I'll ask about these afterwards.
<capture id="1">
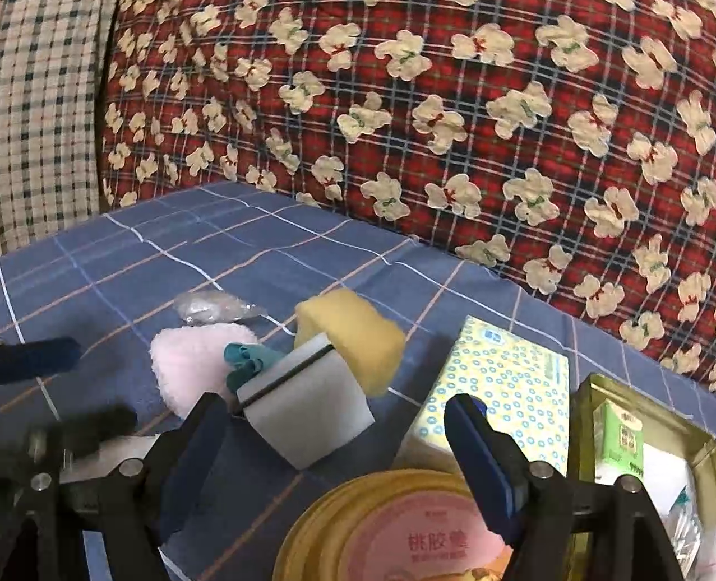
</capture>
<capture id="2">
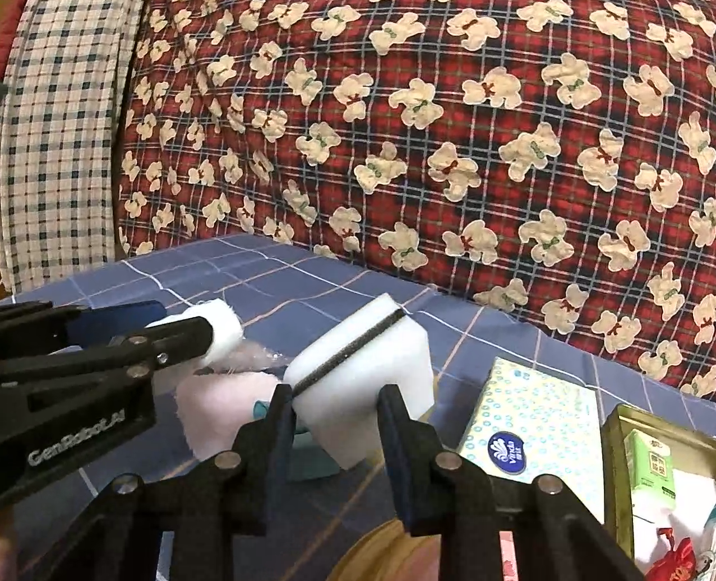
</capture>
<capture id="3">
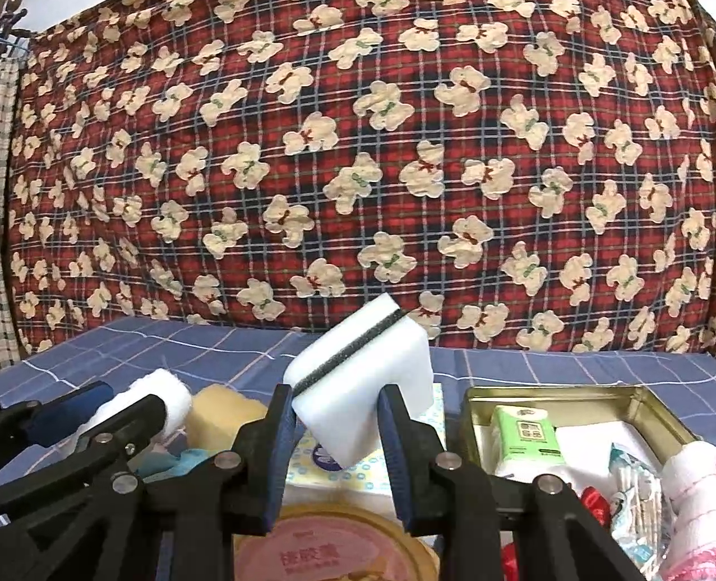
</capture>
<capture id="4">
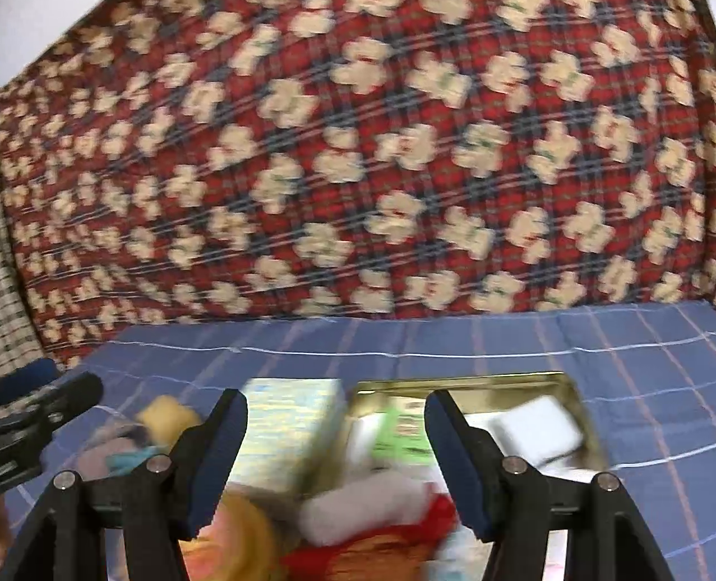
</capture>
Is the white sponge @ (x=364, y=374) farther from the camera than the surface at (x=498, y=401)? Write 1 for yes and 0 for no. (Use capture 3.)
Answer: 0
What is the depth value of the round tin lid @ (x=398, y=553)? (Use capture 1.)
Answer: The round tin lid @ (x=398, y=553) lies at roughly 0.098 meters from the camera.
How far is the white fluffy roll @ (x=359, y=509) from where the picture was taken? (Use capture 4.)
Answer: Looking through the camera, the white fluffy roll @ (x=359, y=509) is about 0.176 meters away.
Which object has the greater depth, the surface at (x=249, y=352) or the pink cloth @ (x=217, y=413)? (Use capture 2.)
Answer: Depth comparison of the surface at (x=249, y=352) and the pink cloth @ (x=217, y=413): the farther is the surface at (x=249, y=352).
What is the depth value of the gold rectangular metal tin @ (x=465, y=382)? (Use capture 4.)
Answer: The distance between the camera and the gold rectangular metal tin @ (x=465, y=382) comes out to 0.282 meters.
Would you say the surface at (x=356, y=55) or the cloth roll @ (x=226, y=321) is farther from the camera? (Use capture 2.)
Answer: Depth comparison of the surface at (x=356, y=55) and the cloth roll @ (x=226, y=321): the farther is the surface at (x=356, y=55).
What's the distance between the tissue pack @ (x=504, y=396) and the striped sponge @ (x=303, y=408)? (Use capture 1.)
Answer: The Euclidean distance from the tissue pack @ (x=504, y=396) to the striped sponge @ (x=303, y=408) measures 0.113 meters.
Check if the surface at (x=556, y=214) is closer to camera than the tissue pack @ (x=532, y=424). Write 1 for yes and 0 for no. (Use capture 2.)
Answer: 0
